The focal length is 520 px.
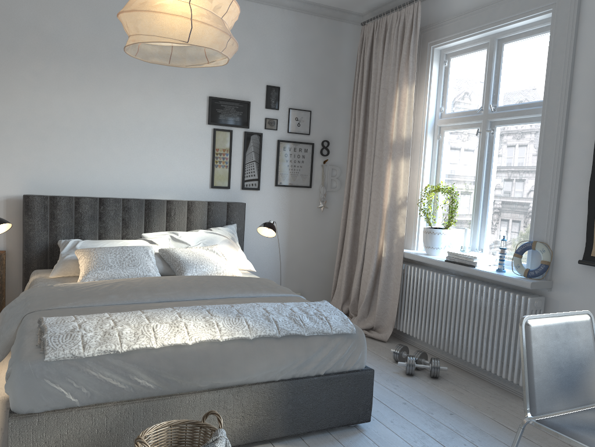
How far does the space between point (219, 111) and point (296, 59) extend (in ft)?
2.89

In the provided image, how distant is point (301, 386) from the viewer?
8.08 ft

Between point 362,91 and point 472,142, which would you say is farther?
point 362,91

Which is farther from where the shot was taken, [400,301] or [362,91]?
[362,91]

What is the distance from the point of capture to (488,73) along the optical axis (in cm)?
362

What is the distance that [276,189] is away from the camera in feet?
15.3

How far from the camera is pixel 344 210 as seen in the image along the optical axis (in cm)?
465

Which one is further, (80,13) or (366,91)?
(366,91)

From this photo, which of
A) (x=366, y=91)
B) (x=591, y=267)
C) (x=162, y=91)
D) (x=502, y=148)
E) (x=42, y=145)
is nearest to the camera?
(x=591, y=267)

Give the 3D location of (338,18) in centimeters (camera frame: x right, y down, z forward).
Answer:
(38, -197, 473)

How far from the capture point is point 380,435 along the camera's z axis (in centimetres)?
261

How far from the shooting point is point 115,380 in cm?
208

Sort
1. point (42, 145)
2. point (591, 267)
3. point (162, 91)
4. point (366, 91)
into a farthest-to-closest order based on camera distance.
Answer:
point (366, 91)
point (162, 91)
point (42, 145)
point (591, 267)

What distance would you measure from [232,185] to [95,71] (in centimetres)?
139

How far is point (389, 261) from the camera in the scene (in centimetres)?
412

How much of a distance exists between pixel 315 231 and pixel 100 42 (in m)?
2.41

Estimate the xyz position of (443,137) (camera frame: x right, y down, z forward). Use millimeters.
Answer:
(1149, -751, 4068)

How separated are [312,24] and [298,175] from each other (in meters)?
1.36

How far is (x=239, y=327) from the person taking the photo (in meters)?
2.35

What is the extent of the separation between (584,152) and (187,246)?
9.07 ft

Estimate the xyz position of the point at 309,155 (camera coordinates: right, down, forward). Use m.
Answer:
(0.12, -0.72, 4.78)

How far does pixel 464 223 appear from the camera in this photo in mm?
3886

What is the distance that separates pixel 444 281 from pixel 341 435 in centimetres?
154
